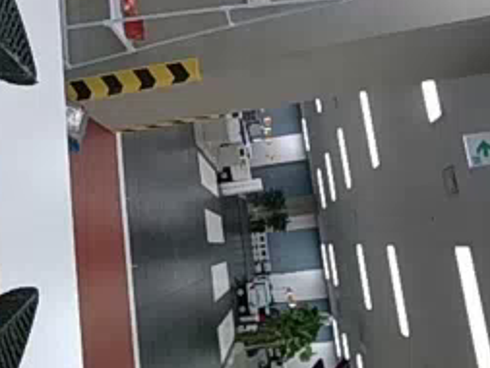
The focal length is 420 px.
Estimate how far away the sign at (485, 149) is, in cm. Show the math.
True size ≈ 22.1 cm
Opposite edges: (483, 132), (487, 164)
Size in pixels = sqrt((487 - 483)^2 + (164 - 132)^2) = 32 px
Distance from the camera = focal length * true size / size in pixels = 420 * 22.1 / 32 = 290.1 cm
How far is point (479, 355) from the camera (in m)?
3.56
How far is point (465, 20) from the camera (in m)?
2.02
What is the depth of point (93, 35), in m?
2.33
